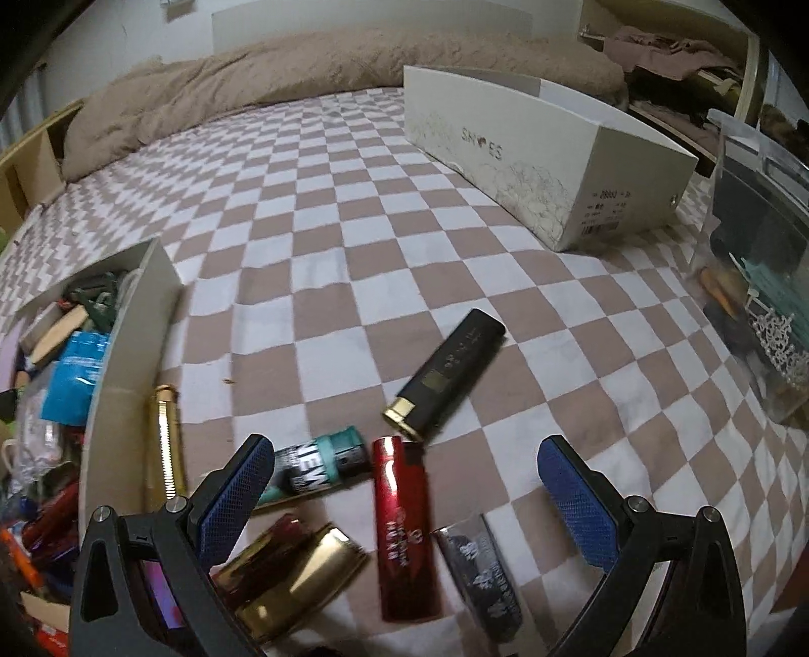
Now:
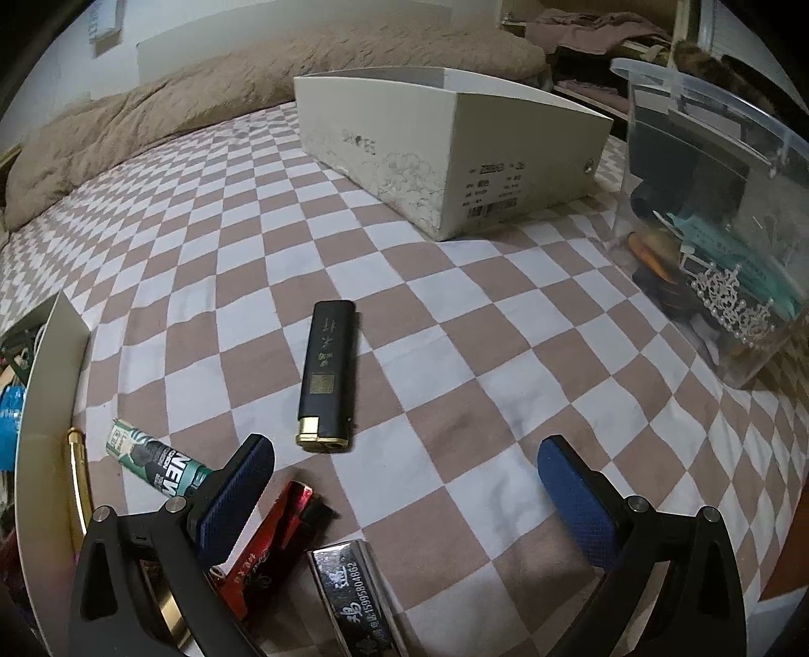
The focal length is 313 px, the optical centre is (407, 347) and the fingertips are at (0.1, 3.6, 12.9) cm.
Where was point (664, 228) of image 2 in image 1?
[736, 270]
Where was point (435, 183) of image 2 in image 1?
[563, 200]
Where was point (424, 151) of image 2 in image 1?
[558, 169]
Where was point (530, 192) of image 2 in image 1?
[629, 218]
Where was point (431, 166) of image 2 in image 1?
[562, 184]
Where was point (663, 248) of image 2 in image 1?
[733, 288]
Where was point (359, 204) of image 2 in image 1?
[478, 203]
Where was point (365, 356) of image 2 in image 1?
[510, 348]
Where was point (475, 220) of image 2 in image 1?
[586, 237]
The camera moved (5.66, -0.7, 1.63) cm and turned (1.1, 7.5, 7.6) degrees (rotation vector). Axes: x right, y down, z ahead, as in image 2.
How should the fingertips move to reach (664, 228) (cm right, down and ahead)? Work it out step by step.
In image 1: (736, 270)
Lens distortion: too large to triangulate
Depth by eye ≈ 18.6 cm
Right of the camera ≈ 22.1 cm
Down from the camera ≈ -10.3 cm
Offset = (right, down, depth) - fingertips = (22.1, -10.3, 18.6) - (0.1, 3.6, 12.9) = (22.0, -13.9, 5.7) cm
Between the fingers? no
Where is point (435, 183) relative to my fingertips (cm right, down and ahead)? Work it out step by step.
In image 1: (563, 200)
Lens distortion: too large to triangulate
Depth by eye ≈ 19.3 cm
Right of the camera ≈ 1.9 cm
Down from the camera ≈ -11.3 cm
Offset = (right, down, depth) - fingertips = (1.9, -11.3, 19.3) - (0.1, 3.6, 12.9) = (1.8, -14.9, 6.4) cm
Between the fingers? no
